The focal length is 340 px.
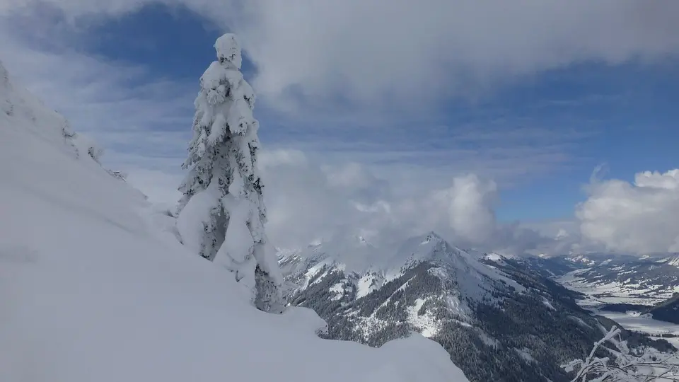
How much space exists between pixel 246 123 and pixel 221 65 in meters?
2.72

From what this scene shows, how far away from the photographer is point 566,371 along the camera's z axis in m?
5.23

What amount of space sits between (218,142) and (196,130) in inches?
40.3

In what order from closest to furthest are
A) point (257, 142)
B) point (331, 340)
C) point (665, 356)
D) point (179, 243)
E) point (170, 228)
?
point (665, 356), point (331, 340), point (179, 243), point (170, 228), point (257, 142)

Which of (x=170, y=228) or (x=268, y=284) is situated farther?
(x=268, y=284)

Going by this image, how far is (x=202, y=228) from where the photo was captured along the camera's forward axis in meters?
13.2

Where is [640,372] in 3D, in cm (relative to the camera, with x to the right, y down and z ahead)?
(434, 262, 489)

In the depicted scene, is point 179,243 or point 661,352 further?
point 179,243

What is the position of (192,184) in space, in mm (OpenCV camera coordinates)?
(-6194, -254, 14328)

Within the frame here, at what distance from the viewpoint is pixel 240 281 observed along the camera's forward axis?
11.7m

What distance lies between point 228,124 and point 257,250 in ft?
17.0

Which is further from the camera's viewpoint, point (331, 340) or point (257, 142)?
point (257, 142)

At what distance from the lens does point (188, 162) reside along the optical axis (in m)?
14.0

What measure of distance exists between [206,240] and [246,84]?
655 centimetres

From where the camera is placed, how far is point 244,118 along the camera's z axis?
43.1ft

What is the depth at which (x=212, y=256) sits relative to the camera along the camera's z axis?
1407 centimetres

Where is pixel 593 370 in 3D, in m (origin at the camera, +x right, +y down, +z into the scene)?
(3.87, 2.73, 5.17)

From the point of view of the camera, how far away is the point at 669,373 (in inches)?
186

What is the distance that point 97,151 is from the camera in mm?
13172

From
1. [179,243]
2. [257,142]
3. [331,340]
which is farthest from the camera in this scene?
[257,142]

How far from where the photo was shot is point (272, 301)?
46.8 ft

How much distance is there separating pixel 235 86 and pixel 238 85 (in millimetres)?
160

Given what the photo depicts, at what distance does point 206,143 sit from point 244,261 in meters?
4.88
